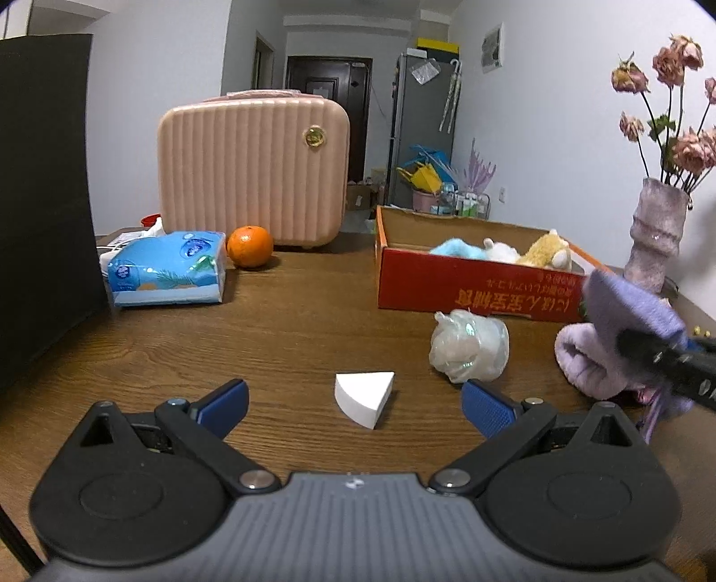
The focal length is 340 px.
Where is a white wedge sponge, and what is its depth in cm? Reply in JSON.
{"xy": [365, 396], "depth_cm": 21.7}
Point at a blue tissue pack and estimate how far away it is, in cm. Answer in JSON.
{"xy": [168, 269], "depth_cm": 31.4}
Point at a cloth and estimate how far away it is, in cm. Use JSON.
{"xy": [627, 305], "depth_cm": 15.0}
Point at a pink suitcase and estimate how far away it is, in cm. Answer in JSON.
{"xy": [253, 170], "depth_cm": 44.4}
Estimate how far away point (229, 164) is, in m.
0.436
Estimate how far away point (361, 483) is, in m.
0.059
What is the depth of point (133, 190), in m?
2.389
